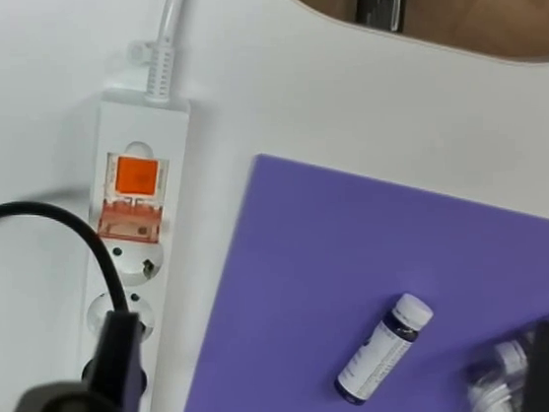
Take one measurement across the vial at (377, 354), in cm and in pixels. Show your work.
Real size ≈ 8.3 cm
Edges: (345, 398), (420, 300)
Size in the image = √((420 - 345)² + (398 - 300)²) = 123 px
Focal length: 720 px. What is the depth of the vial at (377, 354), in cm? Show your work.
Depth = focal length · real size / size in the image = 720 · 8.3 / 123 = 48.6 cm
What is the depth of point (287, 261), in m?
0.458
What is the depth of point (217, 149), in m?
0.427
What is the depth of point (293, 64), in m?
0.406
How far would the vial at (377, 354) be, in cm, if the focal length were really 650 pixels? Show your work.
Depth = focal length · real size / size in the image = 650 · 8.3 / 123 = 43.9 cm
